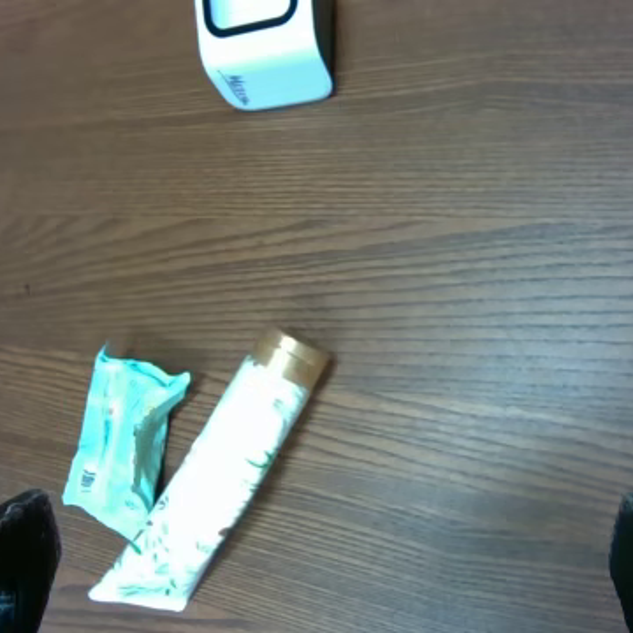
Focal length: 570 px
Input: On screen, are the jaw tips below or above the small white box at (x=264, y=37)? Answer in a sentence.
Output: In the photo, the jaw tips are below the small white box at (x=264, y=37).
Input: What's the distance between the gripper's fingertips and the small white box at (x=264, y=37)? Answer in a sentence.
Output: The small white box lies roughly 0.375 m from the fingertips.
